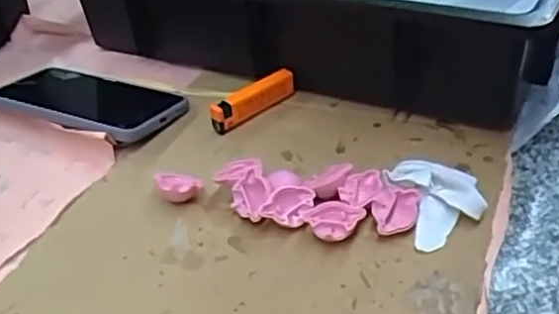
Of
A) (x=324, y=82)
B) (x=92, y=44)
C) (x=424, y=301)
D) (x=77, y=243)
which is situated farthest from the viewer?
(x=92, y=44)

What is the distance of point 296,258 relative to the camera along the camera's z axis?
0.42 meters

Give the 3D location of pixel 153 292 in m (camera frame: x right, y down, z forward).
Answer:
(-0.075, 0.081, 0.399)

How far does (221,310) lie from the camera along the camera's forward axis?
383mm

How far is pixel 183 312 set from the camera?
382mm

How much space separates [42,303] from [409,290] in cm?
21.6

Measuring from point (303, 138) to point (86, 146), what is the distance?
0.17 meters

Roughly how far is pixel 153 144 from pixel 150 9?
13.2 cm

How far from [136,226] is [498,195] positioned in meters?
0.25

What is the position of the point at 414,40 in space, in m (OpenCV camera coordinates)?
(0.094, -0.082, 0.471)

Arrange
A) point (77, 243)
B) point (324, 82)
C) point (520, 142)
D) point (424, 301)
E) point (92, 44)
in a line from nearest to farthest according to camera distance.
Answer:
point (424, 301) → point (77, 243) → point (520, 142) → point (324, 82) → point (92, 44)

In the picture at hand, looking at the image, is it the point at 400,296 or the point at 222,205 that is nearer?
the point at 400,296

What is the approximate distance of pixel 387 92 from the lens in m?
0.56

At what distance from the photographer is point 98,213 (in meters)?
0.46

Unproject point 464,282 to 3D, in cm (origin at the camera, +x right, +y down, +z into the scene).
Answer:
(11.0, 7.5, 39.4)

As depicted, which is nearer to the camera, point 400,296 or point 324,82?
point 400,296

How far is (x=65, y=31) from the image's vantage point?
0.67 m

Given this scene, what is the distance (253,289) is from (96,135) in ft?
0.62

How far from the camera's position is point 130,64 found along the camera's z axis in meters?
0.63

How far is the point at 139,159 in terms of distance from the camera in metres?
0.51

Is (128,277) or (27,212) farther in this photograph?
(27,212)

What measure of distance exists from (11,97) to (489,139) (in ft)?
1.25

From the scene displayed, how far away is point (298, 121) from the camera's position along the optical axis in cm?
53.8
